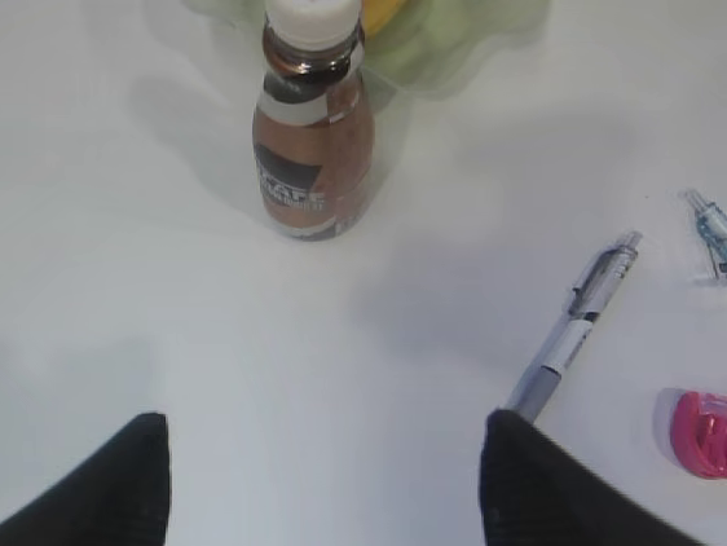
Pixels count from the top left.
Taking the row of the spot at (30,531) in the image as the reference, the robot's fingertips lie above it.
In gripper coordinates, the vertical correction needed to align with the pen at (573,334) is 6.8 cm down.
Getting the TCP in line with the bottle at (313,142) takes 0.3 cm left and 3.5 cm up.
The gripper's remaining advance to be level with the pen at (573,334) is 20.1 cm.
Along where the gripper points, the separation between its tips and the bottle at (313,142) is 16.8 cm.
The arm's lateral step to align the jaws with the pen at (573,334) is 13.1 cm right.
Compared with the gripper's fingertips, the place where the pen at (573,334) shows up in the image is higher.
